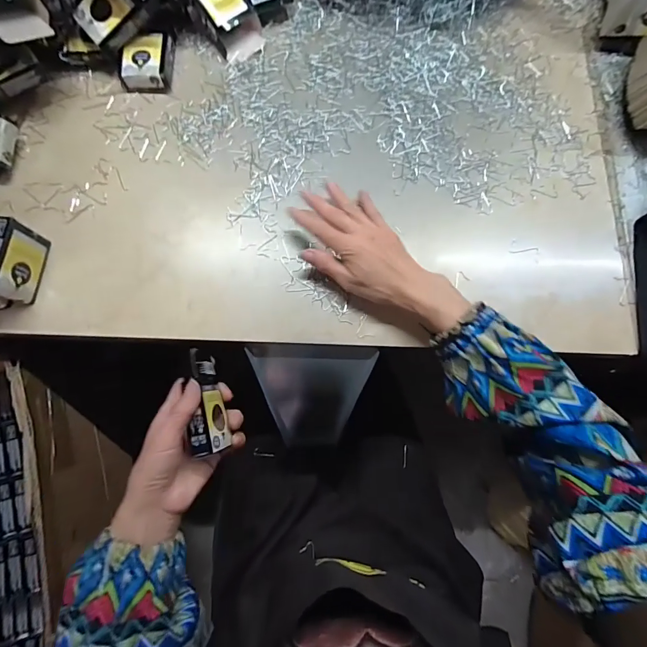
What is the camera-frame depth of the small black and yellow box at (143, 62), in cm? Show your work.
Edge pixels: (149, 33), (149, 92)
Actual span across the line of sight ≈ 7.3 cm
Span in pixels = 92 − 33 = 59 px
Focal length ≈ 370 px
Distance from the camera = focal length × actual span ÷ span in pixels = 370 × 7.3 ÷ 59 = 45.8 cm
